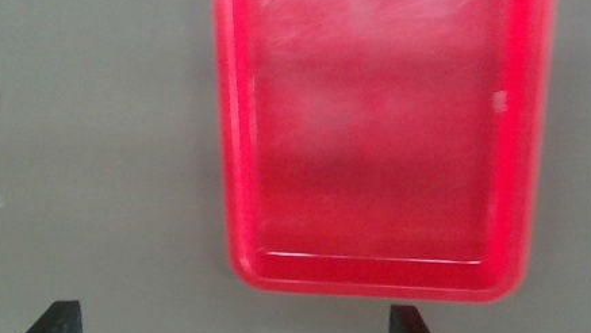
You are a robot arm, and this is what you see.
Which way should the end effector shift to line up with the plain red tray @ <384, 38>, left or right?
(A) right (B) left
A
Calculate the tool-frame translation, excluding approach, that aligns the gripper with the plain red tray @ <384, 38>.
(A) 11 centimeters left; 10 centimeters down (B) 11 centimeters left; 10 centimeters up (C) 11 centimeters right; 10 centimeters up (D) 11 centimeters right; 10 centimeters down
C
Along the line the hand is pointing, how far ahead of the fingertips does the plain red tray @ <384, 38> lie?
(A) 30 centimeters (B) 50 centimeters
A
